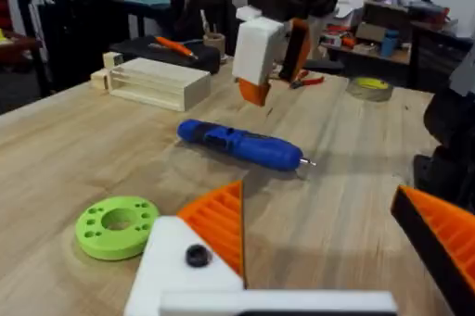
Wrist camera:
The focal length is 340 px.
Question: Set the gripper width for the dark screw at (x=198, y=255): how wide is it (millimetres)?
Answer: Approximately 11 mm.

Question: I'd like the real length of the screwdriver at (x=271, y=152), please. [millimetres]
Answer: It's 217 mm long.

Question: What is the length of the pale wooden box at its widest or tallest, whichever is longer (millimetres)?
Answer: Somewhere around 213 mm.

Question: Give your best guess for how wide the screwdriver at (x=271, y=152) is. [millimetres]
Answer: 41 mm, roughly.

